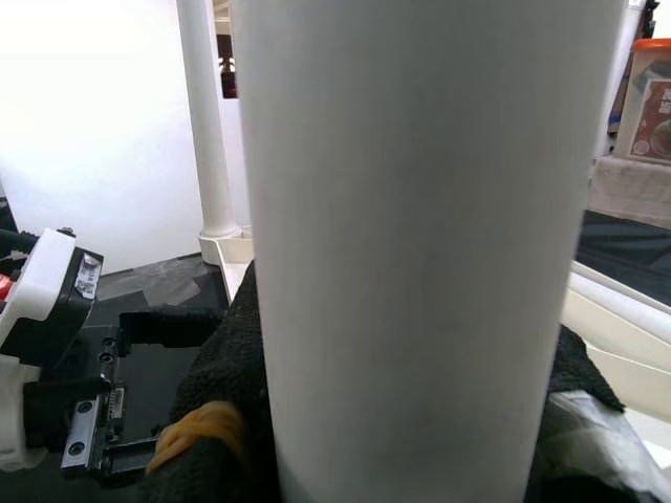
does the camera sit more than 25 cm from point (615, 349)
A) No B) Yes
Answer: B)
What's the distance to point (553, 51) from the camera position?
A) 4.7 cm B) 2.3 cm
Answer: A)
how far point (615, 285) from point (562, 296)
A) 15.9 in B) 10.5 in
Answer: A)
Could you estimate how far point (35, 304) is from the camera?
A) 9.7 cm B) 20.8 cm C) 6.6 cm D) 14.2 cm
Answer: D)
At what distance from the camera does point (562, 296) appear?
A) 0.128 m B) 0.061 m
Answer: B)
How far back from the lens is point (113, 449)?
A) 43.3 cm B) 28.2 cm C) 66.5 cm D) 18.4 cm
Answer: D)
